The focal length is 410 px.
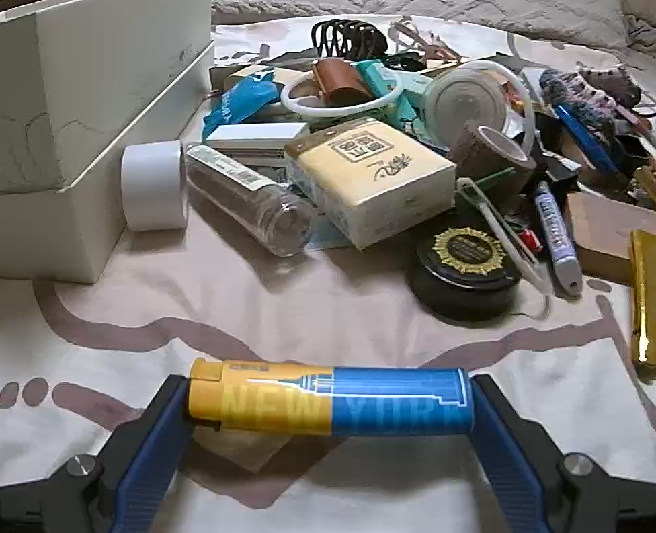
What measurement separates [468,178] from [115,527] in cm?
18.2

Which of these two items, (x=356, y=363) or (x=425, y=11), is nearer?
(x=356, y=363)

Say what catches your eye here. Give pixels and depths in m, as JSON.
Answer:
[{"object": "yellow-and-blue lighter", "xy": [330, 397], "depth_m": 0.104}, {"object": "yellow tissue pack", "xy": [370, 187], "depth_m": 0.162}, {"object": "black round tin", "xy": [468, 268], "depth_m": 0.156}, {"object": "gold lighter", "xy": [650, 305], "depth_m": 0.142}, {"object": "white tape roll", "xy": [153, 184], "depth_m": 0.171}, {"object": "open white box", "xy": [14, 147], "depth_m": 0.120}]

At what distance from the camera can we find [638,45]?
850mm

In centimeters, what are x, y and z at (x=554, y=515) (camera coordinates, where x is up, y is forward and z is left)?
(-4.8, 6.0, -4.4)

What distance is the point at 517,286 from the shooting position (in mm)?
157

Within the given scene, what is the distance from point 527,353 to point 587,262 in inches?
3.07

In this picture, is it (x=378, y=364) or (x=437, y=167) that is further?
(x=437, y=167)

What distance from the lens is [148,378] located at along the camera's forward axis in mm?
128

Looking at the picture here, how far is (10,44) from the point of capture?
0.311 ft

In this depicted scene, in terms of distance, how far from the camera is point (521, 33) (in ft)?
2.301

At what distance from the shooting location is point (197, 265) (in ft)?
0.574

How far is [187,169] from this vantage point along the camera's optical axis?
0.706ft

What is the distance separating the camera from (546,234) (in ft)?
0.592

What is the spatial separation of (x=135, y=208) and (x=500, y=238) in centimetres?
16.1

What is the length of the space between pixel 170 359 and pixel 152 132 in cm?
14.8

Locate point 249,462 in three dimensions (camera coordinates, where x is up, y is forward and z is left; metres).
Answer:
(-0.057, 0.109, 0.023)

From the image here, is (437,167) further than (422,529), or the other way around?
(437,167)
